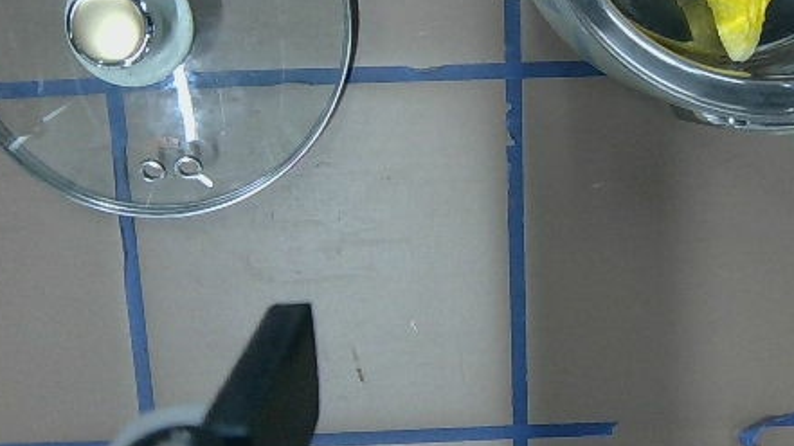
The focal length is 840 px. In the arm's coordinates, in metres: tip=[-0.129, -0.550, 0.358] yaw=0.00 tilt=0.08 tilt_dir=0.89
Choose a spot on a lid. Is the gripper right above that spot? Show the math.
Lid: pixel (150, 0)
Where the gripper would land: (508, 100)
Error right in the image ≈ -0.189 m
Error up in the image ≈ 0.063 m
Image right, in the arm's axes = (cos(yaw), sin(yaw)) = (cos(0.00), sin(0.00)) = (1.000, 0.000)
Image up, in the arm's axes = (-sin(yaw), cos(yaw)) = (0.000, 1.000)
Move = error right * image right + error up * image up = -0.189 * (1.000, 0.000) + 0.063 * (0.000, 1.000) = (-0.189, 0.063) m
New position = tip + move = (-0.129, -0.550) + (-0.189, 0.063) = (-0.318, -0.487) m
Distance to move = sqrt((-0.189)^2 + 0.063^2) = 0.199 m
Lined up (within 0.02 m)? 0.199 >= 0.02, so no
